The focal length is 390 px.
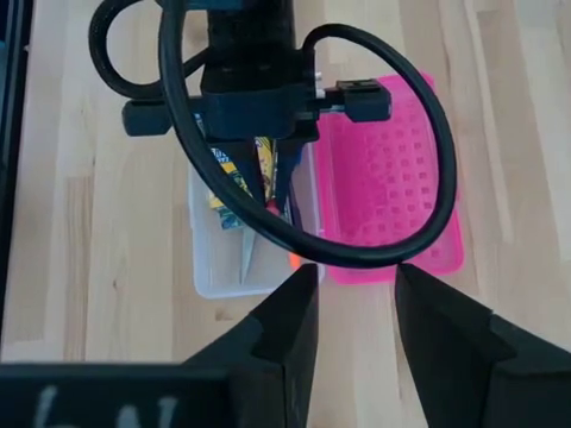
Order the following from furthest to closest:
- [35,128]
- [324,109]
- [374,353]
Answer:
[35,128] → [374,353] → [324,109]

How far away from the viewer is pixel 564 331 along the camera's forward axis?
37.9cm

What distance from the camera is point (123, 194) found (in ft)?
1.504

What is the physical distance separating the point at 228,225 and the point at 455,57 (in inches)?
13.25

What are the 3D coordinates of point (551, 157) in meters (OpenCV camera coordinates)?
(0.306, -0.065, 0.414)

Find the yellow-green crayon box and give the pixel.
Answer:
(232, 175)

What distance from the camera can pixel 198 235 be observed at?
41.3cm

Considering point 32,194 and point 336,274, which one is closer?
point 336,274

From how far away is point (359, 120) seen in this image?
0.875 ft

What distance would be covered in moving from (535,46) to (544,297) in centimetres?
30.1

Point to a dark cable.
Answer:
(449, 156)

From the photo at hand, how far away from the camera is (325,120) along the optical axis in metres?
0.446

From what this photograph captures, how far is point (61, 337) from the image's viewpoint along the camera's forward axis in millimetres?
435

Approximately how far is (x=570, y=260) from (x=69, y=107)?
0.609 metres

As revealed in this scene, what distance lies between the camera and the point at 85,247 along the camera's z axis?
451mm

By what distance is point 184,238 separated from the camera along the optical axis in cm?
44.0

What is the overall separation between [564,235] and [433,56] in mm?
257

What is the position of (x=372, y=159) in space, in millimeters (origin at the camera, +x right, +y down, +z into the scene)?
(100, -62, 429)

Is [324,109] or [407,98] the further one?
[407,98]
